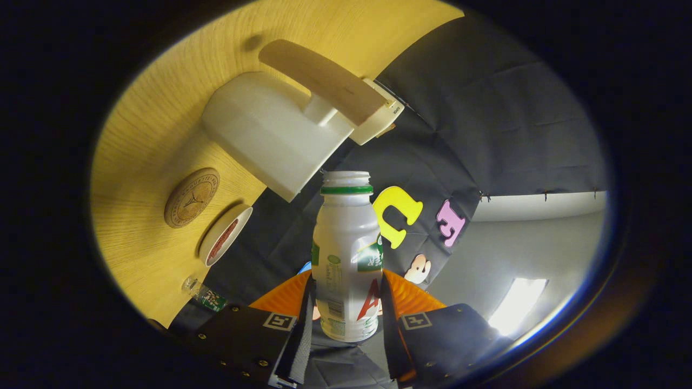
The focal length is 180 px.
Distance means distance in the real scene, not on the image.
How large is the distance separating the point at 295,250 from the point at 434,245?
742mm

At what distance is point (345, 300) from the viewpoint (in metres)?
0.103

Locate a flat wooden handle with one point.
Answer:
(324, 81)

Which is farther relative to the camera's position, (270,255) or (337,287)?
(270,255)

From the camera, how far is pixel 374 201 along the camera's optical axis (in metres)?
0.778

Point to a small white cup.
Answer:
(224, 234)

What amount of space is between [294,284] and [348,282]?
0.126 feet

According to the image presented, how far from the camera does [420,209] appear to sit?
33.66 inches

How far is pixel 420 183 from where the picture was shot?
849mm

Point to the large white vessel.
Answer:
(271, 129)

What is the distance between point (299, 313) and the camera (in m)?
0.074

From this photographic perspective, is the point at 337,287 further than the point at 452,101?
No

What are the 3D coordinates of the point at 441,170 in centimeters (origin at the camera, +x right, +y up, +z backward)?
(52.2, 19.6, -88.9)

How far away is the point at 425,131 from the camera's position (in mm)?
813

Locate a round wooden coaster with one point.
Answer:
[191, 196]

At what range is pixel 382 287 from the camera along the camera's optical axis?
113 mm

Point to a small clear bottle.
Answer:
[205, 294]

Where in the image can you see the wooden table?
(146,129)

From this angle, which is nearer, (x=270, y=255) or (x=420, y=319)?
(x=420, y=319)

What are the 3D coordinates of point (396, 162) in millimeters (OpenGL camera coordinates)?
(222, 209, -803)

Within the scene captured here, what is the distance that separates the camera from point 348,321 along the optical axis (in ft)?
0.341

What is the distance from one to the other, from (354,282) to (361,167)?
695mm

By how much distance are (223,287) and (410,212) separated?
3.350 ft
